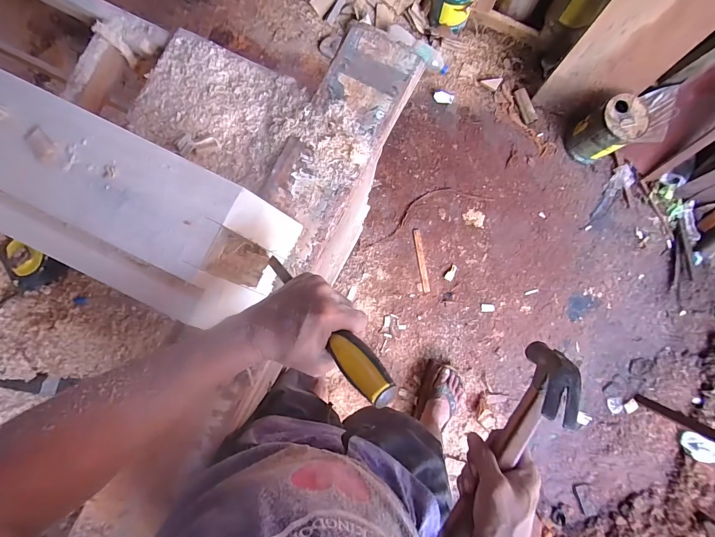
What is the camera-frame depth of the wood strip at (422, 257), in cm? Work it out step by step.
Edges: (416, 228), (427, 293)
Real span across the line of sight ≈ 25.0 cm
Span in the image = √((427 - 416)² + (293 - 228)²) = 66 px
Focal length ≈ 340 px
Distance = focal length · real span / span in the image = 340 · 25.0 / 66 = 128.8 cm
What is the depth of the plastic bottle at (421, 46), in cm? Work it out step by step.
Edges: (391, 24), (446, 71)
Real span across the line of sight ≈ 28.7 cm
Span in the image = √((446 - 391)² + (71 - 24)²) = 72 px
Distance = focal length · real span / span in the image = 340 · 28.7 / 72 = 135.5 cm
